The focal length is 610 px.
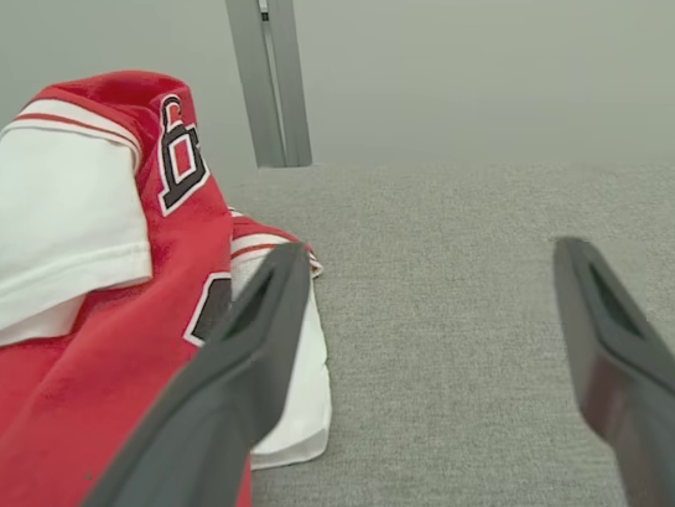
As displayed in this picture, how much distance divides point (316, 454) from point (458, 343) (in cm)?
8.7

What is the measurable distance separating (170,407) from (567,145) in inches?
30.60

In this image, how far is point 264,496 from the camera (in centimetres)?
24.2

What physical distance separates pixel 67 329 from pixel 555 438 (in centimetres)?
20.6

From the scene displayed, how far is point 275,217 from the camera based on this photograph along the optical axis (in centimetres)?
41.9

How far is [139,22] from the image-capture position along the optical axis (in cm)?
75.1

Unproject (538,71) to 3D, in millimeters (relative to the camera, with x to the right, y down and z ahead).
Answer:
(251, -228, 728)

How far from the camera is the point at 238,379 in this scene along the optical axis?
0.084 metres

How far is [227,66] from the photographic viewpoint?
2.519ft

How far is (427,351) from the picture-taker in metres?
0.293

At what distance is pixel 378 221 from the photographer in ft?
1.316

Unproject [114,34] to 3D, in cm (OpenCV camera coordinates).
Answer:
(-27.2, -27.0, 76.1)

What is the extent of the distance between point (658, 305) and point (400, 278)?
138mm

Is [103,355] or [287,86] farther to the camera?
[287,86]

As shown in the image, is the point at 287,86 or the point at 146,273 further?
the point at 287,86

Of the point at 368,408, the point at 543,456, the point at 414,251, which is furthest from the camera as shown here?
the point at 414,251

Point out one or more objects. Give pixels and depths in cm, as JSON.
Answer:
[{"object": "garment", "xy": [26, 459], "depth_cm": 21.2}]

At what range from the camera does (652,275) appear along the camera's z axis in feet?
1.069
